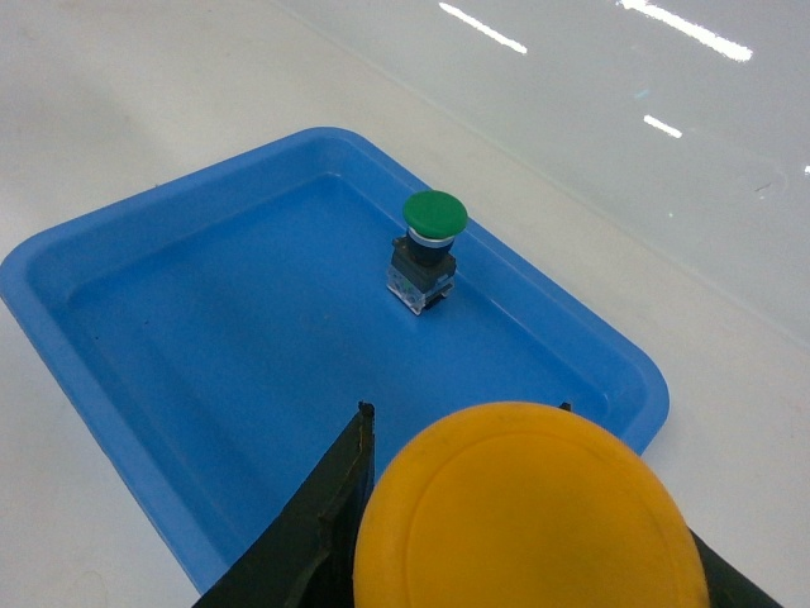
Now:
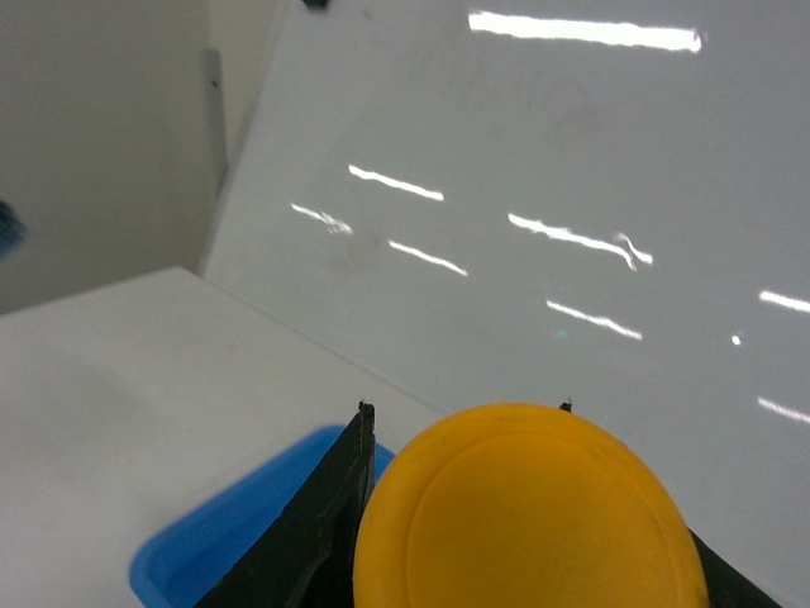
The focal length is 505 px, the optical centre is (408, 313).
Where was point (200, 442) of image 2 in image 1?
[136, 135]
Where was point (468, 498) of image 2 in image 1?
moved
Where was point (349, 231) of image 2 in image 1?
out of view
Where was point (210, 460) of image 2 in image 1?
[148, 159]
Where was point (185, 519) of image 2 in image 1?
[86, 219]
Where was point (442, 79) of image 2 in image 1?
out of view
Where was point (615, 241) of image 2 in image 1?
out of view
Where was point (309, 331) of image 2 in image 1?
[309, 20]
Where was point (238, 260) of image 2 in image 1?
out of view
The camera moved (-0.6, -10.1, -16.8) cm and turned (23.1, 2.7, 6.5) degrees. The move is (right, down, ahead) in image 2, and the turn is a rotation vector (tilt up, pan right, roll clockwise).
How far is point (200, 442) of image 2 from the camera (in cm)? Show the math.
In image 1: (136, 135)
Lens distortion: small
With the camera's turn undone = (136, 135) rotated by (-23.1, -2.7, -6.5) degrees = (111, 376)
Disparity in x = 111 - 200 = -89 px
Pixels from centre = 111 - 408 = -297 px
Depth = (focal length * move right - pixels from centre * move ahead) / disparity = (505 * (-0.6) - (-297) * (-16.8)) / (-89) = (-303 - 4989.6) / (-89) = -5292.6 / (-89) = 59.5 cm
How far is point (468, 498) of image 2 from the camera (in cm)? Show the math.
In image 1: it moved, so can't triangulate
Depth ≈ 6.5 cm
